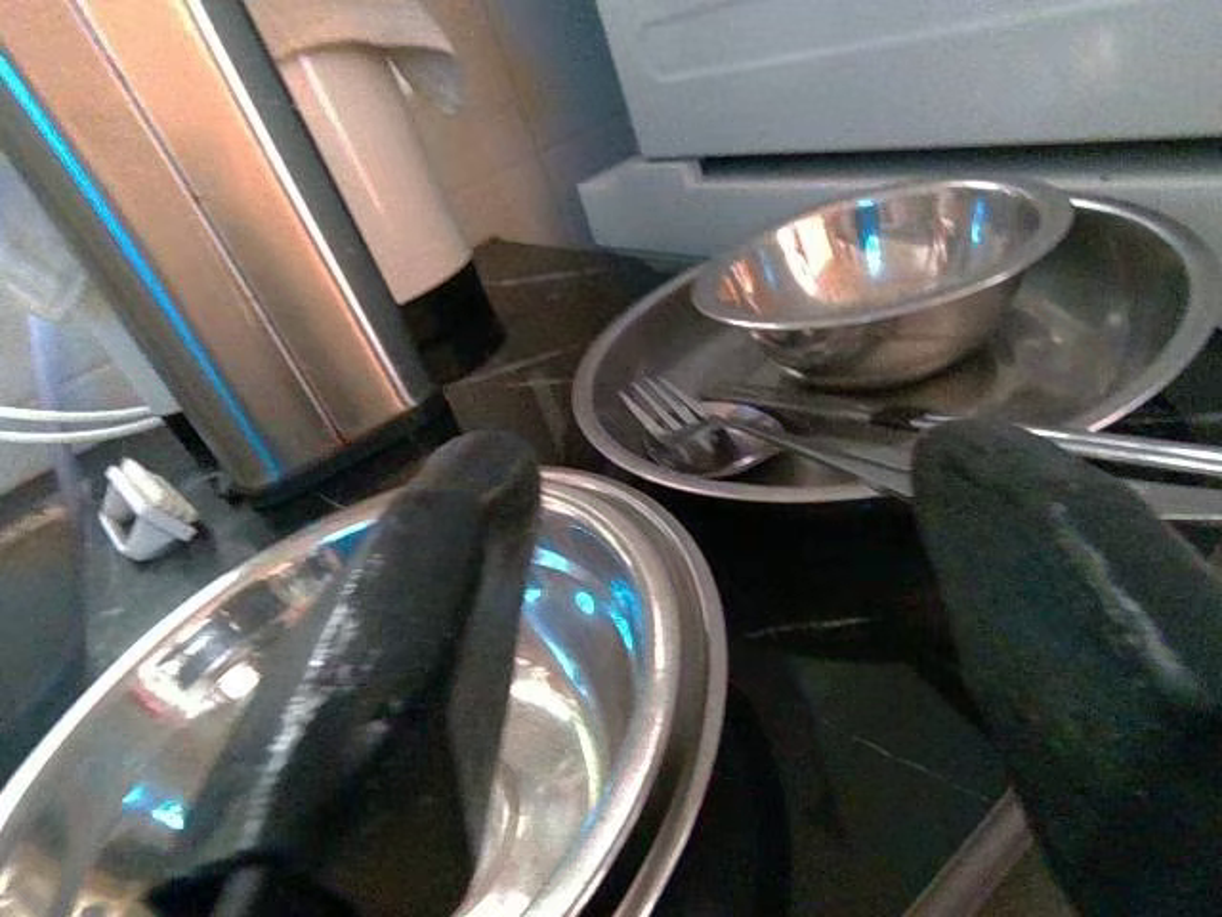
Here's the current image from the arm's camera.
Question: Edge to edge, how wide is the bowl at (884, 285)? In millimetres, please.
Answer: 95 mm.

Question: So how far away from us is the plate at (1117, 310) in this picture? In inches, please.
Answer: 8.8 in.

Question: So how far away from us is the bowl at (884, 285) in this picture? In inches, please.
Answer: 11.0 in.

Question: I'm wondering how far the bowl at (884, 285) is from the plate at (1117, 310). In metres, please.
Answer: 0.077 m.

